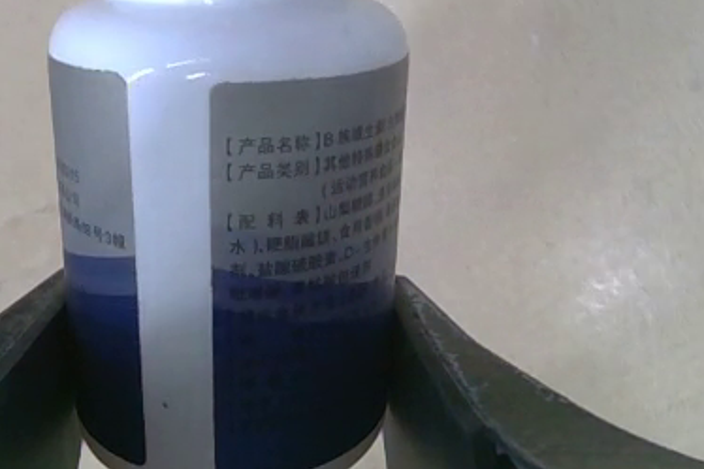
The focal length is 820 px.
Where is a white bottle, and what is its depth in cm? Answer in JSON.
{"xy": [230, 59], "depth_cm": 9.5}
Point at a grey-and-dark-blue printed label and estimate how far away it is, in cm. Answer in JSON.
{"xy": [309, 134], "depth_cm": 9.8}
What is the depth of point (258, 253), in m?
0.101
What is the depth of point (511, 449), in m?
0.073
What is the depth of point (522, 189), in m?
0.247
